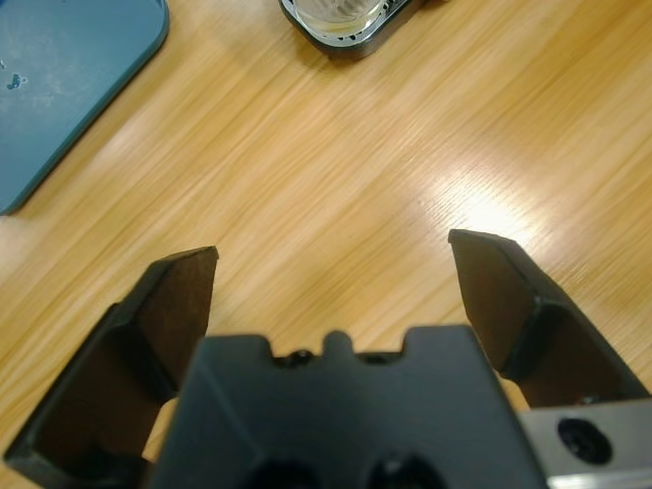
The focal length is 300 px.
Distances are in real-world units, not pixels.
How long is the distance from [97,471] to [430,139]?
0.835 ft

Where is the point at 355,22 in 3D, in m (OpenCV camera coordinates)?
(0.015, -0.162, 0.202)

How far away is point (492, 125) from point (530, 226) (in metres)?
0.083

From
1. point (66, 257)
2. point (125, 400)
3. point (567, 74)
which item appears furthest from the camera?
point (66, 257)

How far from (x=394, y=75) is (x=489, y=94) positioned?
7.4 cm

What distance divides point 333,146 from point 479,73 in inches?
4.85

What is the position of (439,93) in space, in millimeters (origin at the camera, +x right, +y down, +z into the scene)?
(82, -131, 232)

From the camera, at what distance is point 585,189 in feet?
0.753

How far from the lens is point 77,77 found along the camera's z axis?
0.794 feet

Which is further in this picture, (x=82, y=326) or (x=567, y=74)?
(x=82, y=326)

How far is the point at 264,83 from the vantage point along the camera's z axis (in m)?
0.238

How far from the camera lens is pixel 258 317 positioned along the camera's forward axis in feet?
0.812

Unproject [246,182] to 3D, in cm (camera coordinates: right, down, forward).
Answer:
(-7.0, -6.5, 24.3)

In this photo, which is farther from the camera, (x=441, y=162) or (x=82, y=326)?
(x=82, y=326)

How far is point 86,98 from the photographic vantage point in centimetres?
24.3

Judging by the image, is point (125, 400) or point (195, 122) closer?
point (125, 400)

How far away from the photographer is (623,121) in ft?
0.739

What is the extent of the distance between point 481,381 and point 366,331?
7.78 inches

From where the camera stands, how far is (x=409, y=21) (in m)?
0.230

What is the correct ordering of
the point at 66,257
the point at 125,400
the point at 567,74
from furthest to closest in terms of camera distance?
the point at 66,257, the point at 567,74, the point at 125,400

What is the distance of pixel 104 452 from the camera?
63 mm

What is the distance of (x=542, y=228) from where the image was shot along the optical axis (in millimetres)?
233

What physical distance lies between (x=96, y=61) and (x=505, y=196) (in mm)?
346
